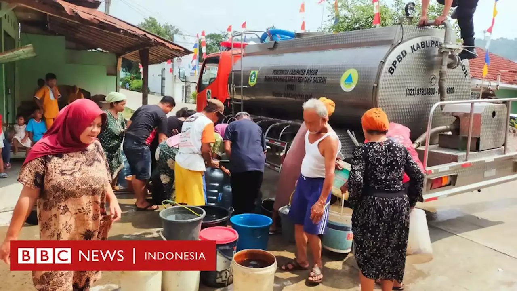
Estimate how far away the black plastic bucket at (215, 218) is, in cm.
403.1
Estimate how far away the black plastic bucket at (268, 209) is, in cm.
516.4
